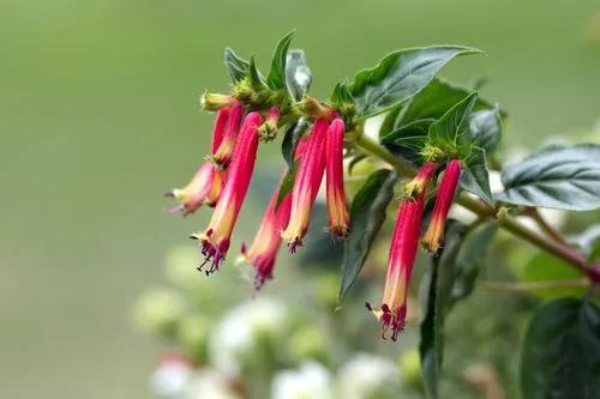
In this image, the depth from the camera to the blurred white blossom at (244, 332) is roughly 37 centimetres.
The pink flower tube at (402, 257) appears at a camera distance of 23 centimetres.
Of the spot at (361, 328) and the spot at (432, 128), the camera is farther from the spot at (361, 328).
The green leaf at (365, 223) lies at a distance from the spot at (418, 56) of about 3 centimetres.
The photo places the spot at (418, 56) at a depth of 24 centimetres.
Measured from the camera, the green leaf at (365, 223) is 24 centimetres away.
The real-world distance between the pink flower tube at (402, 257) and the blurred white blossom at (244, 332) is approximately 14 centimetres.
